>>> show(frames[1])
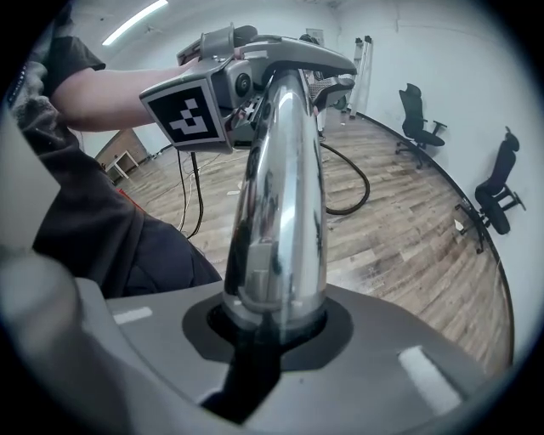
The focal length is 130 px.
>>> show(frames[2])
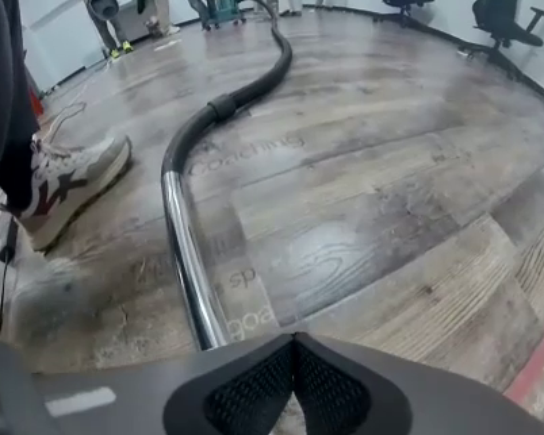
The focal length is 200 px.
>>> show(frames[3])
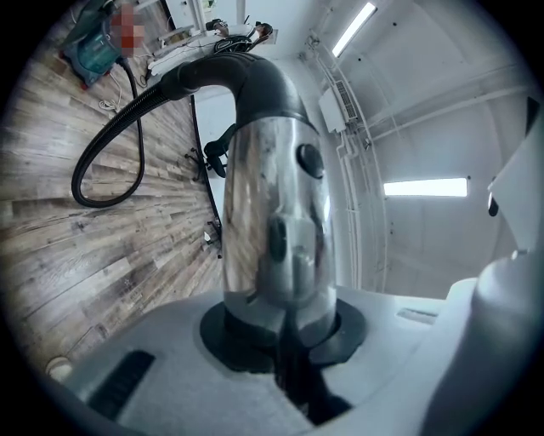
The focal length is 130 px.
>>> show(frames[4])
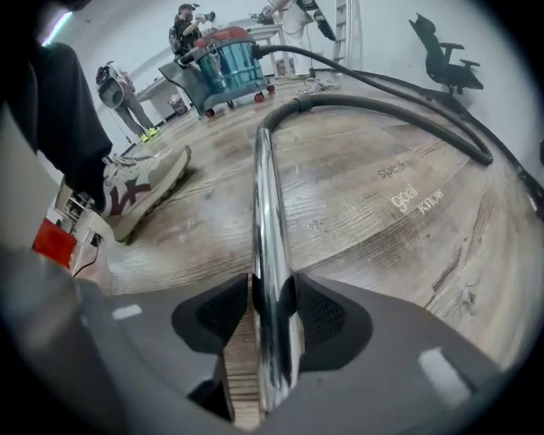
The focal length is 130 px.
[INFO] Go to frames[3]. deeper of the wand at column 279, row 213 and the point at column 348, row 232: point at column 348, row 232
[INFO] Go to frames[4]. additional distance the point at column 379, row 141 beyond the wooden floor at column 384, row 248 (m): 0.09
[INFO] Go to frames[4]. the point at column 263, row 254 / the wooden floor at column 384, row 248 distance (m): 0.12
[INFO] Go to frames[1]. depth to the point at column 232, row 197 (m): 1.30
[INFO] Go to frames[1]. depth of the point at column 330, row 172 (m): 1.30
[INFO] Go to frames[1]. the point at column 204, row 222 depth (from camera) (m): 1.17
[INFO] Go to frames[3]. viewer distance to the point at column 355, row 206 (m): 2.42
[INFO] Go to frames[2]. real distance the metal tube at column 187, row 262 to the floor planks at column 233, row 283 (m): 0.06
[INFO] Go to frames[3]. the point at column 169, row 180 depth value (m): 1.19
